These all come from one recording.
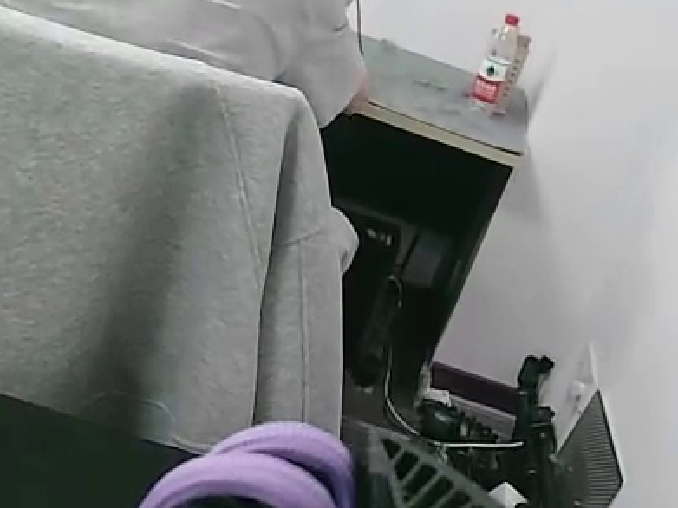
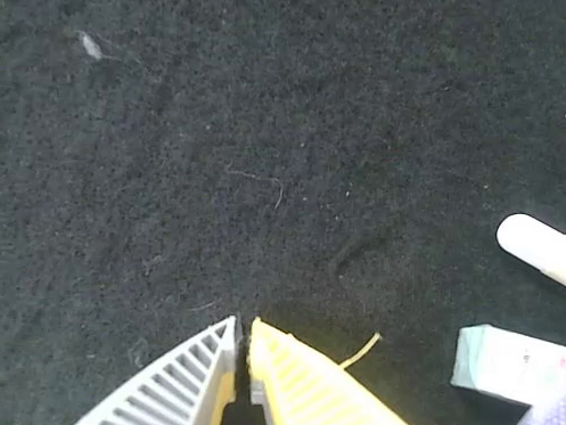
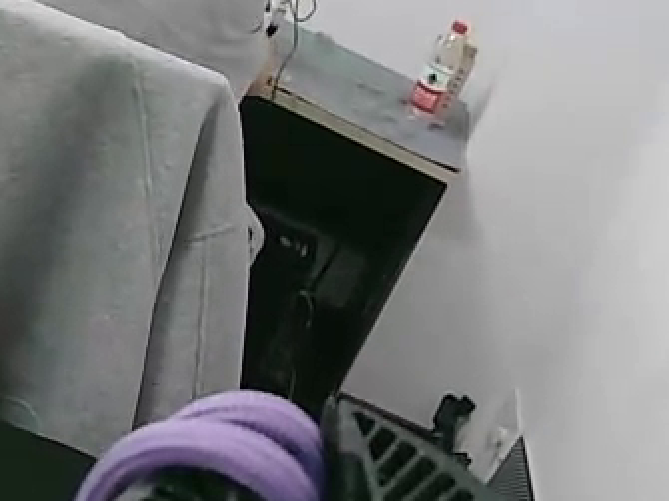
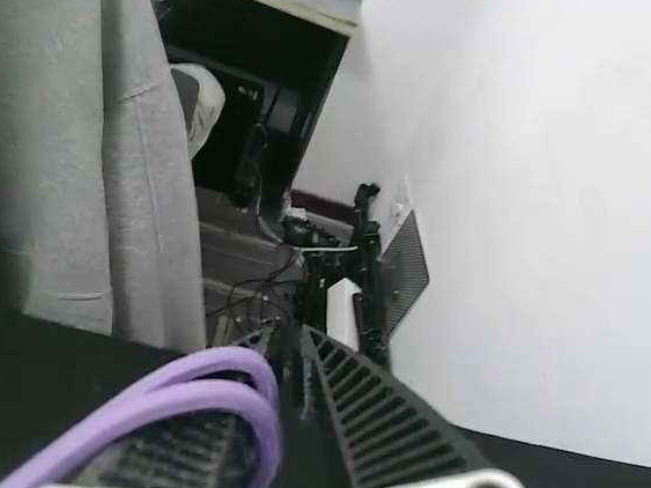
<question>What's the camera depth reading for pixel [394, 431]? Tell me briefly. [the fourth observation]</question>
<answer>Pixel [394, 431] appears at a camera distance of 9.5 centimetres.</answer>
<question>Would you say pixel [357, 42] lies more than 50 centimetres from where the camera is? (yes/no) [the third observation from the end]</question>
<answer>no</answer>
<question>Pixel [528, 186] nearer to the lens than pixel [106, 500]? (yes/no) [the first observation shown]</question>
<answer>no</answer>
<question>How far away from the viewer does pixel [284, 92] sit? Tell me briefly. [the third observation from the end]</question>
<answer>The distance between the lens and pixel [284, 92] is 19.4 centimetres.</answer>
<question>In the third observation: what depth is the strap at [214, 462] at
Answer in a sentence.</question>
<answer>The z-distance from the camera to the strap at [214, 462] is 11.1 centimetres.</answer>
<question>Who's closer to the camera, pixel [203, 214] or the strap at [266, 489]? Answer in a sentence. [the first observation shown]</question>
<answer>Between pixel [203, 214] and the strap at [266, 489], the lens is nearest to the strap at [266, 489].</answer>
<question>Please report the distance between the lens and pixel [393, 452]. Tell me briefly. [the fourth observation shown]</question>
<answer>The depth of pixel [393, 452] is 9.1 centimetres.</answer>
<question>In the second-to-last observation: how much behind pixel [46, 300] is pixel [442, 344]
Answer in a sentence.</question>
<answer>Pixel [442, 344] is farther from the camera than pixel [46, 300] by 131.7 centimetres.</answer>
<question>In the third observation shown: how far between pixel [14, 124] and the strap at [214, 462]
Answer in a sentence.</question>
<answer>The direct distance between pixel [14, 124] and the strap at [214, 462] works out to 59.1 centimetres.</answer>
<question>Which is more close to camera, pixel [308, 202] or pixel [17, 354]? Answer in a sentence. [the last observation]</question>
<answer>Measured from the camera, the closer of pixel [308, 202] and pixel [17, 354] is pixel [17, 354].</answer>
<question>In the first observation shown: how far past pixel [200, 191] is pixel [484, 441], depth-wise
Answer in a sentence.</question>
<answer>The depth of pixel [484, 441] minus the depth of pixel [200, 191] comes out to 131.7 centimetres.</answer>
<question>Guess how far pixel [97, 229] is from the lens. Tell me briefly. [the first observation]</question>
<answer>The z-distance from the camera to pixel [97, 229] is 64.7 centimetres.</answer>
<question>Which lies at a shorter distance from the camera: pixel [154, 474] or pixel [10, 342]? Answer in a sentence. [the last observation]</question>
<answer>Weighing pixel [154, 474] against pixel [10, 342] for camera distance, the nearer is pixel [154, 474].</answer>
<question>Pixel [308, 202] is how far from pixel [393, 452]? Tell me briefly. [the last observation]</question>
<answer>The estimated distance from pixel [308, 202] to pixel [393, 452] is 186.0 centimetres.</answer>
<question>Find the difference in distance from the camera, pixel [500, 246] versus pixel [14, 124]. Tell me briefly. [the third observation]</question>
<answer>Relative to pixel [14, 124], pixel [500, 246] is further back by 133.6 centimetres.</answer>
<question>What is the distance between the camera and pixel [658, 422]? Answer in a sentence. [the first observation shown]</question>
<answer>Seen from the camera, pixel [658, 422] lies at a depth of 129.5 centimetres.</answer>
